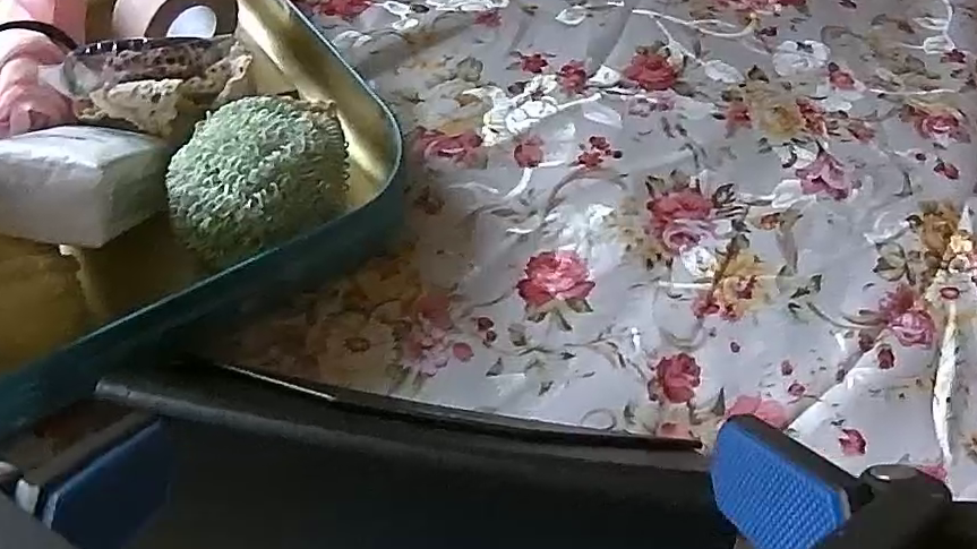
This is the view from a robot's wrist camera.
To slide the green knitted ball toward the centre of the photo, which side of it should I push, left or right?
Left.
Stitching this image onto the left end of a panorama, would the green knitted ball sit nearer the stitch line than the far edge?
No.
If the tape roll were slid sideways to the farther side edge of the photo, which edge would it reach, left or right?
Right.
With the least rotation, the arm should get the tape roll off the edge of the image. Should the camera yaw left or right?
Right.
